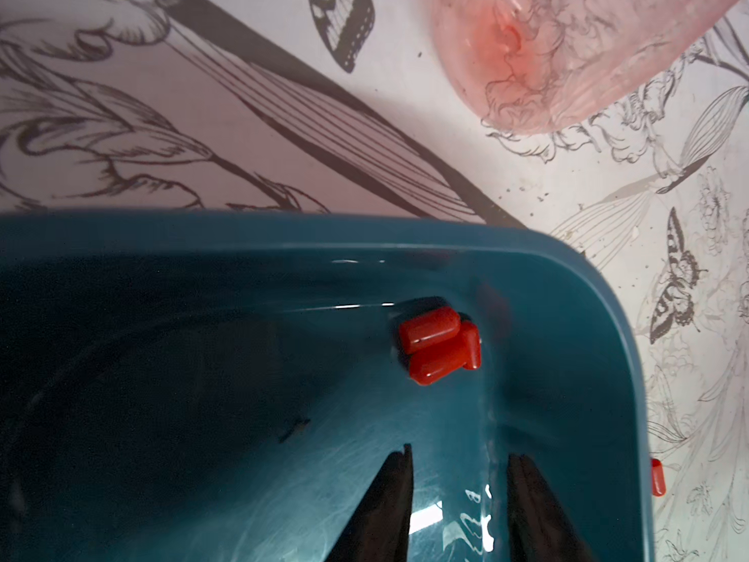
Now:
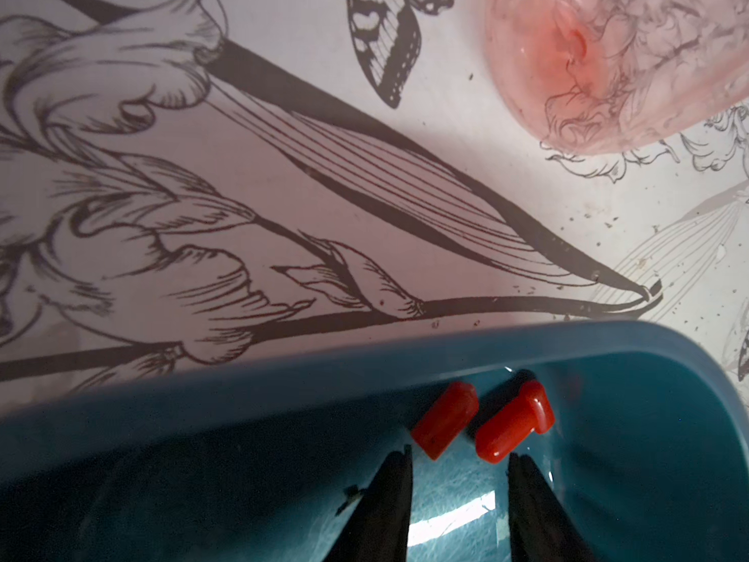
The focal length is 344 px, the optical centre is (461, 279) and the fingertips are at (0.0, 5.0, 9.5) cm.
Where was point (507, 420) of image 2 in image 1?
[441, 351]
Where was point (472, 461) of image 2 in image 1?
[412, 399]
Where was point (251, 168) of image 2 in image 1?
[209, 109]
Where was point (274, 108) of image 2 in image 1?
[233, 58]
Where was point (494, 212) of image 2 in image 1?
[439, 176]
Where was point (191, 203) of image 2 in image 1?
[147, 135]
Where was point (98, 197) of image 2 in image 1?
[49, 118]
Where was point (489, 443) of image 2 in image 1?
[422, 365]
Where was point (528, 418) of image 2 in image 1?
[460, 349]
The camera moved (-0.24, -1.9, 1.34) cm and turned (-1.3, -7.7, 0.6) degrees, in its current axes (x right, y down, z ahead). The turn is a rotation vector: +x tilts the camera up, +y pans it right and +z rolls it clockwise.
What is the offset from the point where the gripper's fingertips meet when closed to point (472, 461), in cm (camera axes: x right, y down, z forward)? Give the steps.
In image 1: (412, 399)
Lens distortion: small
Corrected for the turn = (412, 399) rotated by (1.3, 7.7, -0.6) degrees = (460, 389)
Parallax in y = 389 − 461 = -72 px
Pixels from centre = 389 − 279 = 110 px
Depth = (focal length × move down − pixels from centre × move ahead) / parallax = (344 × (-1.9) − 110 × 1.34) / (-72) = (-653.6 − 147.4) / (-72) = -801 / (-72) = 11.1 cm
Right of the camera ≈ 0.4 cm
Down from the camera ≈ 5.5 cm
From the fingertips = (right, down, depth) − fingertips = (0.4, 5.5, 11.1) − (0.0, 5.0, 9.5) = (0.4, 0.5, 1.6) cm
Between the fingers? maybe
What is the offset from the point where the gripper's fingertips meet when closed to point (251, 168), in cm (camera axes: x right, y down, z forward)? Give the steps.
In image 1: (209, 109)
Lens distortion: small
Corrected for the turn = (209, 109) rotated by (1.3, 7.7, -0.6) degrees = (270, 116)
Parallax in y = 116 − 168 = -52 px
Pixels from centre = 116 − 279 = -163 px
Depth = (focal length × move down − pixels from centre × move ahead) / parallax = (344 × (-1.9) − (-163) × 1.34) / (-52) = (-653.6 − (-218.42)) / (-52) = -435.18 / (-52) = 8.4 cm
Right of the camera = (x − centre x) × depth / focal length = (251 − 461) × 8.4 / 344 = -5.1 cm
Down from the camera = (y − centre y) × depth / focal length = (168 − 279) × 8.4 / 344 = -2.7 cm
From the fingertips = (right, down, depth) − fingertips = (-5.1, -2.7, 8.4) − (0.0, 5.0, 9.5) = (-5.1, -7.7, -1.1) cm
Between the fingers? no
